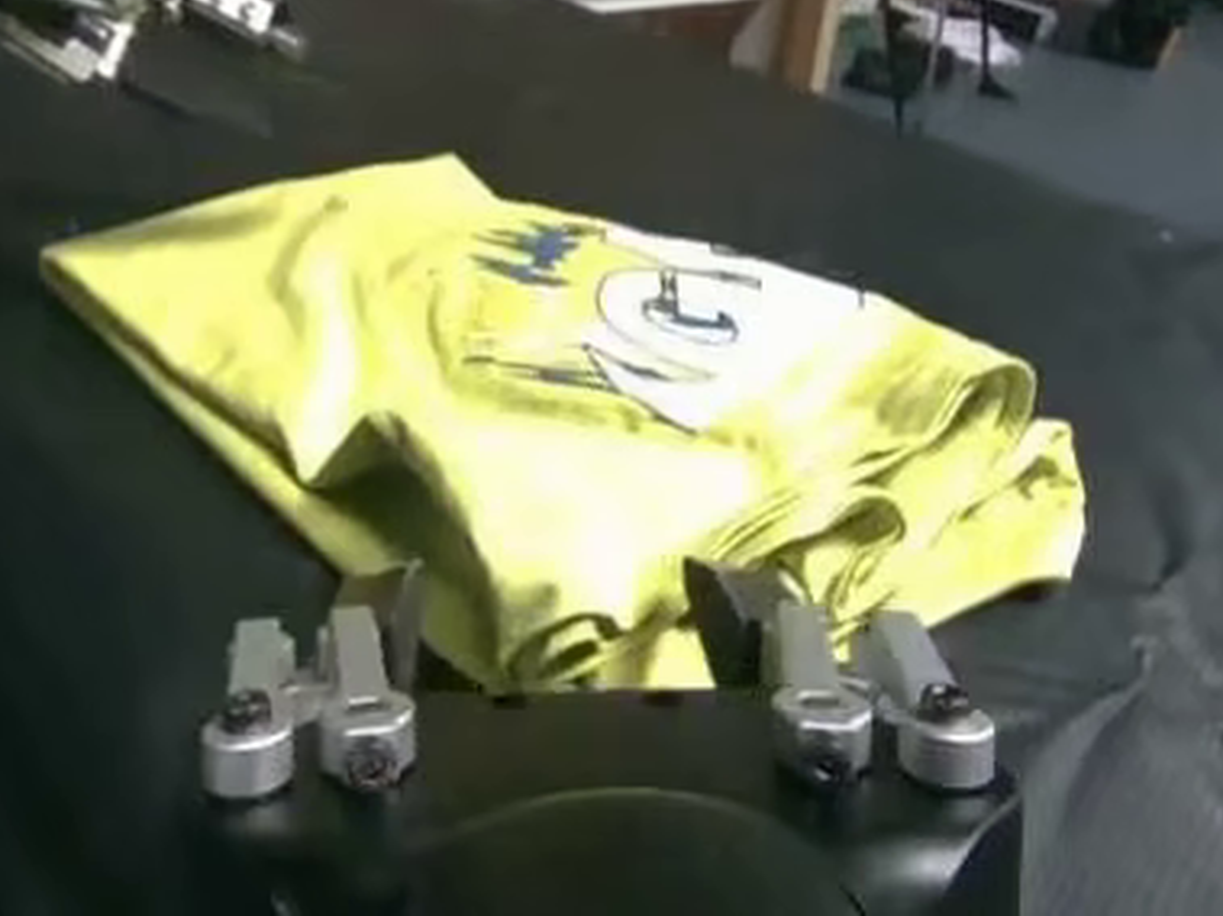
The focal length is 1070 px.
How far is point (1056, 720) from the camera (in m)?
0.26
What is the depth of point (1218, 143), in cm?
365.9
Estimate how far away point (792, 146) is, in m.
0.61
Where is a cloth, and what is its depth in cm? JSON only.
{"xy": [543, 398], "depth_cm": 29.4}
